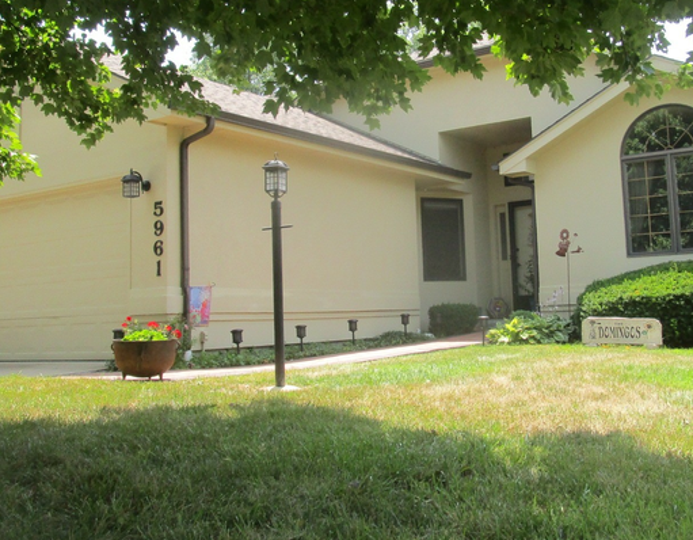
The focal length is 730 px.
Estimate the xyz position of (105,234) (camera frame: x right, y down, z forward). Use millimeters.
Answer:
(-3663, -565, 11500)

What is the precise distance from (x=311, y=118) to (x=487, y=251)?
5299 millimetres

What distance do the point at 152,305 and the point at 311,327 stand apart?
114 inches

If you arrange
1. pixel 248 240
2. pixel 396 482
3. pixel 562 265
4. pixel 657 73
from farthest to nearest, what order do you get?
pixel 562 265
pixel 248 240
pixel 657 73
pixel 396 482

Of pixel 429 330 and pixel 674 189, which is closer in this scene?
pixel 674 189

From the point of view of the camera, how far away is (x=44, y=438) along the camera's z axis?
176 inches

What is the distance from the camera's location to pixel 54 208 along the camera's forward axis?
12295 millimetres

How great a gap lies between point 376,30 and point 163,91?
2134mm

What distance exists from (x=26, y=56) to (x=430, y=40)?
133 inches

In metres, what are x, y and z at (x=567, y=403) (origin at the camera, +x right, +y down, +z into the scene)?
(1.65, 0.99, 5.43)

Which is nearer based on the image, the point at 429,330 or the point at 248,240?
the point at 248,240

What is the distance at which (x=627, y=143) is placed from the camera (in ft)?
42.1

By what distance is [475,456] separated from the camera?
3.73 m

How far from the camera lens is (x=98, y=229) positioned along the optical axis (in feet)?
38.1

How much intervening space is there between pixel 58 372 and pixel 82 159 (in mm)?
3594

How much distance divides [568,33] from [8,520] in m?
3.91

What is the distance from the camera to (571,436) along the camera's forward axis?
14.0 feet

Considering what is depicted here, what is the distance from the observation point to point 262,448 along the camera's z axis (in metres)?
4.04

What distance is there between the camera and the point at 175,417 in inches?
203

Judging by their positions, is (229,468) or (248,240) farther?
(248,240)

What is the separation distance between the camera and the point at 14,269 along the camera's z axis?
12773 mm

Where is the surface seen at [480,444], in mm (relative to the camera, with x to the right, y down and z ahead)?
(736, 947, 4011)

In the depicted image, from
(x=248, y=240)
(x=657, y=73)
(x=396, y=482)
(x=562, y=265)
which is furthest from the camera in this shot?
(x=562, y=265)
